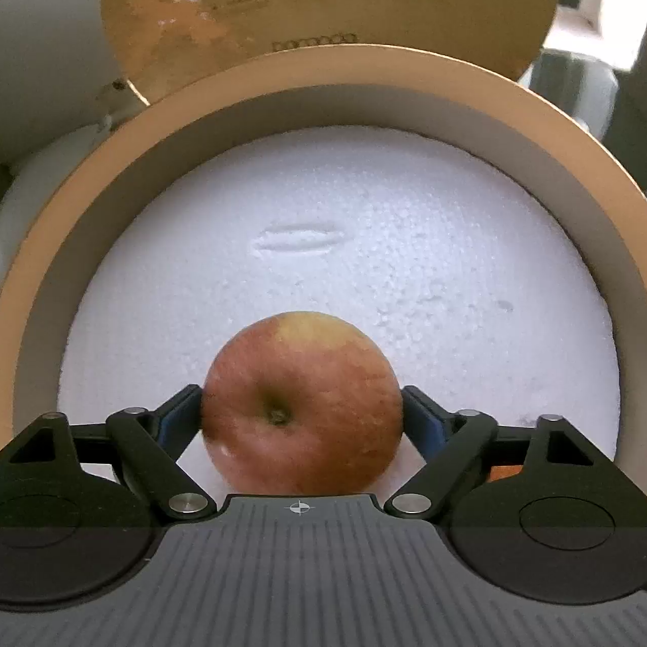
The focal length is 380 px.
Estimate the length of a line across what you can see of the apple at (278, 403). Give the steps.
Actual size ≈ 6.4 cm
Edges: (202, 403), (401, 403)
Apparent size = 401 - 202 = 199 px
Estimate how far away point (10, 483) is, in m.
0.053
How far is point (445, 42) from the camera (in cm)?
18.3
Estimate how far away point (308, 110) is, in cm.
21.6
